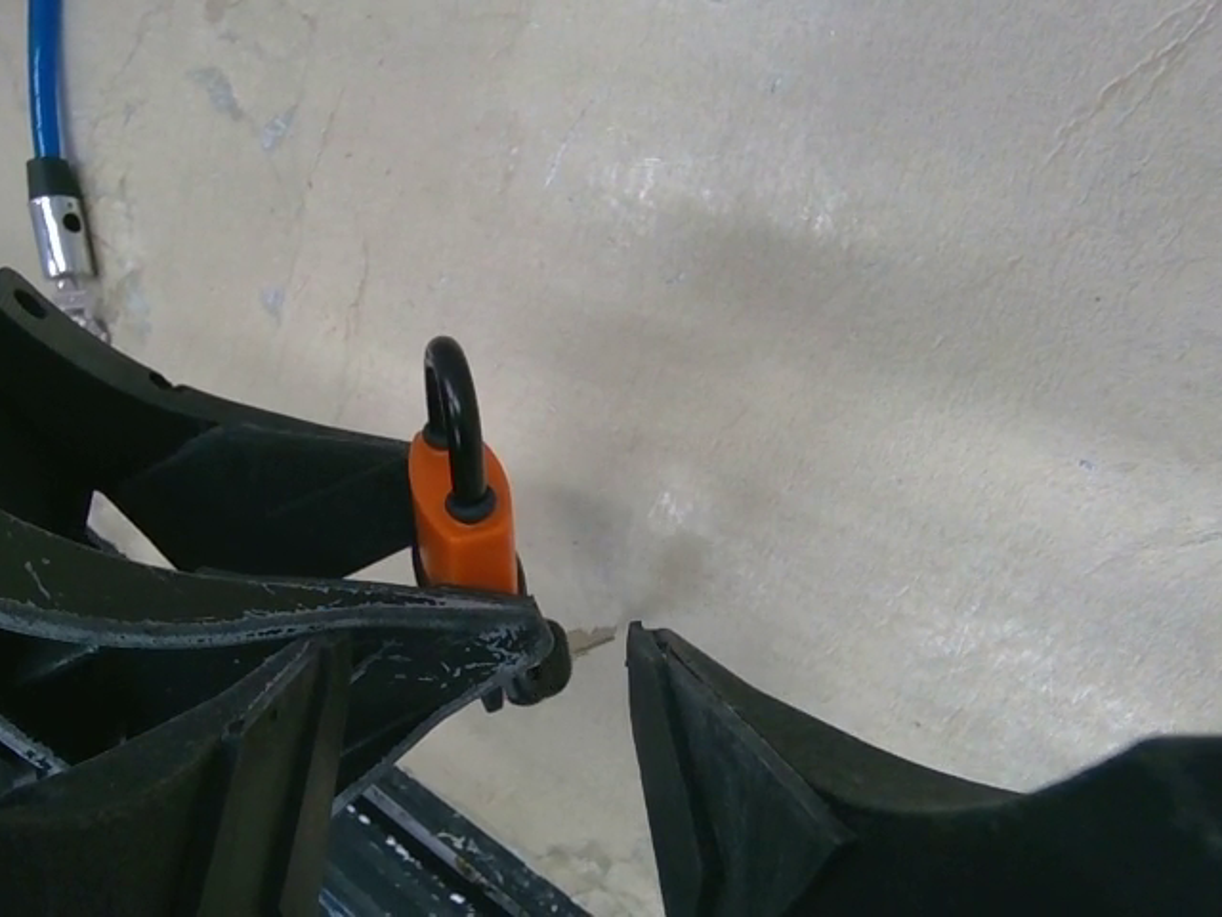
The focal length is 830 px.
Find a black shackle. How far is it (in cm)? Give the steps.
Location: (453, 434)
Edge pixels: (435, 339), (469, 521)
Span in the image = √((469 − 435)² + (521 − 339)²) = 185 px
Actual span ≈ 3.6 cm
Distance from the camera = focal length × actual span / span in the image = 830 × 3.6 / 185 = 16.2 cm
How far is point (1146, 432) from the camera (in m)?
0.191
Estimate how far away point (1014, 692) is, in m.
0.218
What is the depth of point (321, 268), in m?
0.340
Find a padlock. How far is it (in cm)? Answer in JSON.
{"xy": [464, 554], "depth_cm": 16.4}
